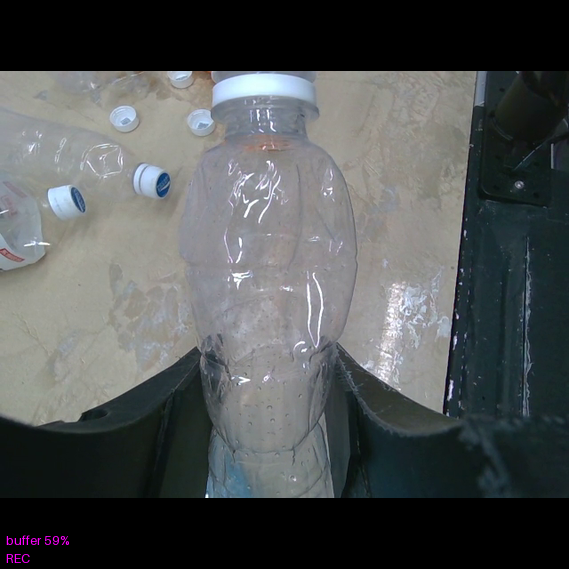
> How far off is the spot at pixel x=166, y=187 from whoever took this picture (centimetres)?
34.5
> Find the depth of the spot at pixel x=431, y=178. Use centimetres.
37.6
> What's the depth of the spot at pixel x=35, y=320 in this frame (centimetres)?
32.7
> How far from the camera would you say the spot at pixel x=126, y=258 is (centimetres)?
34.8
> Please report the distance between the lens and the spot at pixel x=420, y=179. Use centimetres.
37.6
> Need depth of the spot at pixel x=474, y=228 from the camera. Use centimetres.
35.1
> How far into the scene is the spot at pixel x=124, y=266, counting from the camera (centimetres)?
34.5
